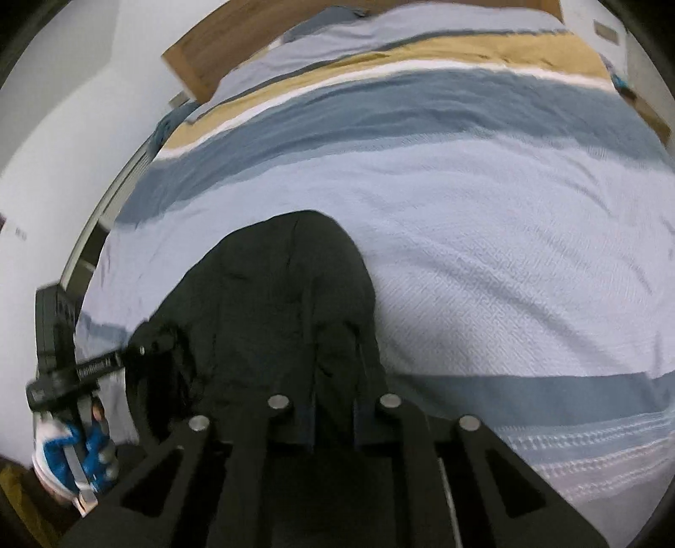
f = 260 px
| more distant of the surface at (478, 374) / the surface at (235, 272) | The surface at (235, 272). |
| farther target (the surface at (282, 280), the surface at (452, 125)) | The surface at (452, 125). |
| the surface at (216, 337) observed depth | 8.5 inches. |
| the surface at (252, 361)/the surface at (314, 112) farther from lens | The surface at (314, 112). |
